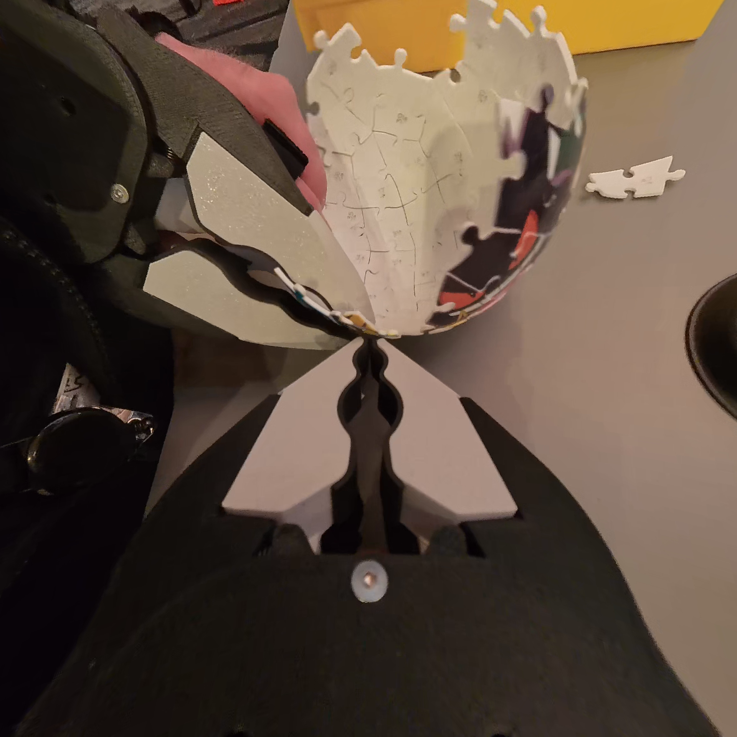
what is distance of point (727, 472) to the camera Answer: 12.0 cm
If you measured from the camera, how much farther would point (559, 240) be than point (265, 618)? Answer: 13.0 cm
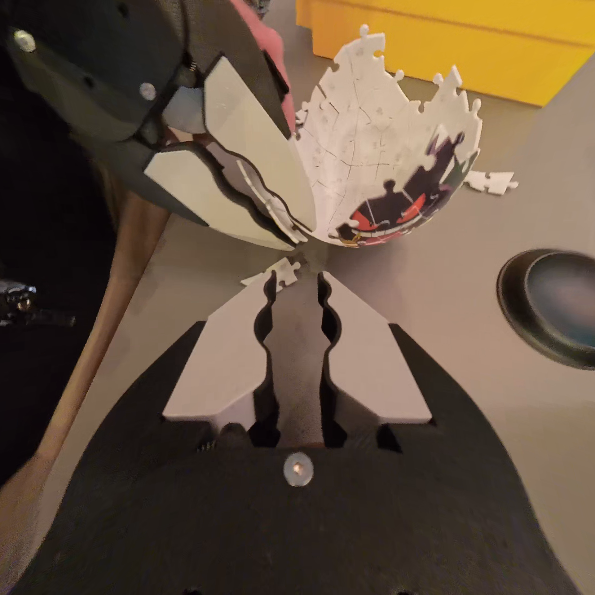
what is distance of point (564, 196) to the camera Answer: 21.6 cm
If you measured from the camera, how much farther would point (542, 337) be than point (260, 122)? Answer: 4.6 cm
